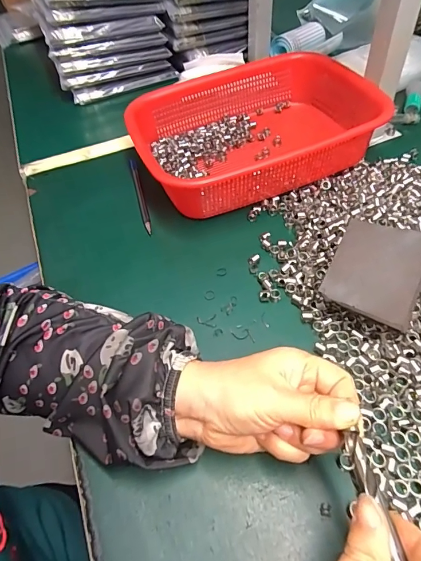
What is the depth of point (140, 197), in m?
0.475
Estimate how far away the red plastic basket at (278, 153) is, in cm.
48.9
